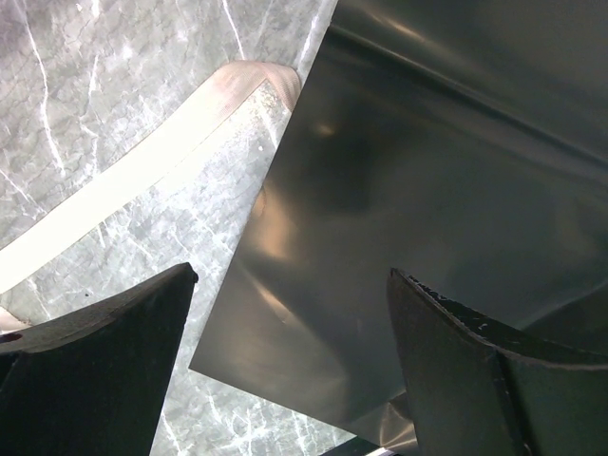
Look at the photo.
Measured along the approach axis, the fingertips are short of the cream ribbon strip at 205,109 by 13 centimeters.
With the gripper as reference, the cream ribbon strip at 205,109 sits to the left.
